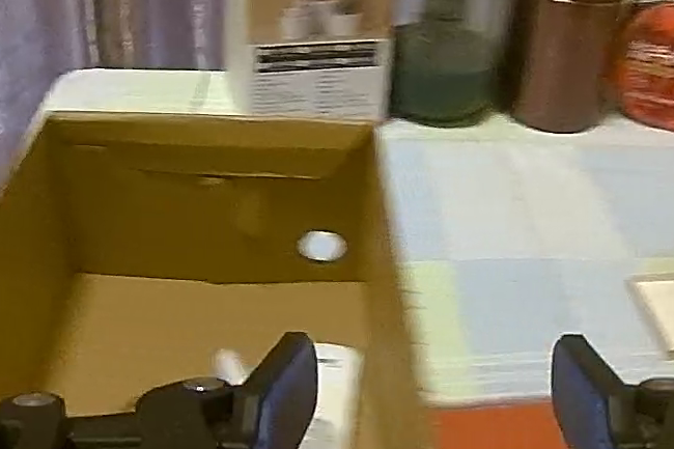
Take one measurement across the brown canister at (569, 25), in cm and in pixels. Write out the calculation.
Physical size: about 9.9 cm
Edges: (513, 17), (614, 33)
Apparent size = sqrt((614 - 513)^2 + (33 - 17)^2) = 102 px
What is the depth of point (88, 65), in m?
1.569
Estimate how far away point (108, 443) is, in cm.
9.0
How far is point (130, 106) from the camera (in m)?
0.704
